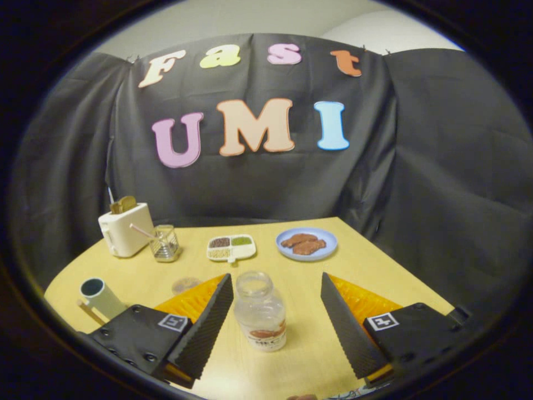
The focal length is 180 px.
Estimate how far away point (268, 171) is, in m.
0.810
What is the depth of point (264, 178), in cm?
81.9
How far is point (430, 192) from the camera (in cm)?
60.8
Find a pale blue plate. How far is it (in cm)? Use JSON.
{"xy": [321, 234], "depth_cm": 56.2}
